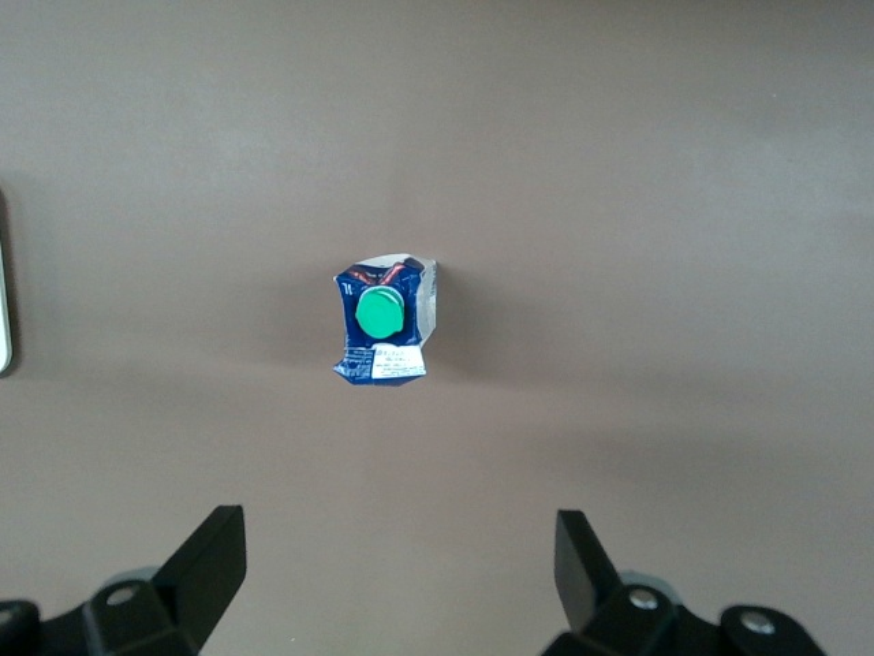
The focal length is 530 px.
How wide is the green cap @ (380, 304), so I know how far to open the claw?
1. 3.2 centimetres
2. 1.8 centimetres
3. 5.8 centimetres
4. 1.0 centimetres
1
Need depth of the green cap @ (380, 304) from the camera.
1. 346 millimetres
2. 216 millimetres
1
